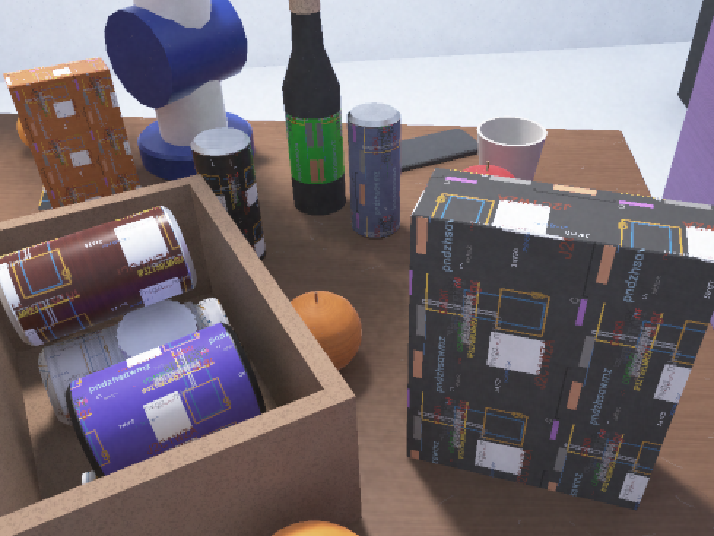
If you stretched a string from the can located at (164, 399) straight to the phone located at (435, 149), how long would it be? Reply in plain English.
21.8 inches or so.

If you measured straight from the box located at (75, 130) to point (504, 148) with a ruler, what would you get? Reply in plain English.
Close to 16.8 inches.

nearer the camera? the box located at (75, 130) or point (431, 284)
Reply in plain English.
Pretty sure it's point (431, 284).

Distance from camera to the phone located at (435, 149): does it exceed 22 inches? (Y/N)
Y.

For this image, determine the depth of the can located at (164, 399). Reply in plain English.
About 16.6 inches from the camera.

